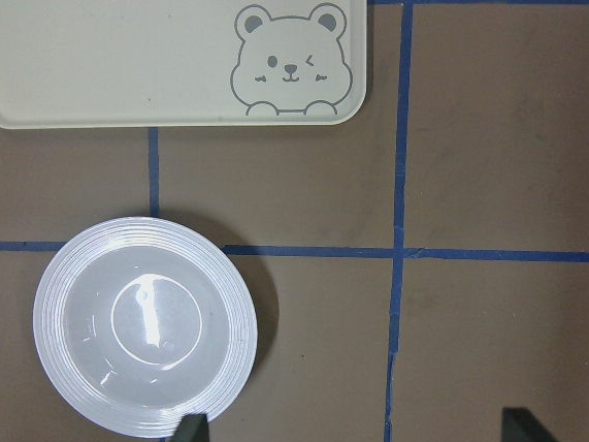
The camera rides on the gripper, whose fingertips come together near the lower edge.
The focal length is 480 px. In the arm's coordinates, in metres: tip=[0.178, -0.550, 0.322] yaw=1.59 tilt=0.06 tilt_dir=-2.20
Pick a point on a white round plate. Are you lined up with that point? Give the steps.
White round plate: at (145, 325)
Spot straight below the gripper: (346, 281)
Offset right in the image ≈ -0.208 m
Offset up in the image ≈ -0.044 m
Image right, in the arm's axes = (cos(yaw), sin(yaw)) = (cos(1.59), sin(1.59)) = (-0.019, 1.000)
Image up, in the arm's axes = (-sin(yaw), cos(yaw)) = (-1.000, -0.019)
Move = offset right · image right + offset up · image up = -0.208 · (-0.019, 1.000) + (-0.044) · (-1.000, -0.019) = (0.048, -0.207) m
New position = tip + move = (0.178, -0.550) + (0.048, -0.207) = (0.226, -0.757) m
Length of the move = √(0.048² + (-0.207)²) = 0.212 m
Lined up (within 0.02 m)? 0.212 ≥ 0.02, so no
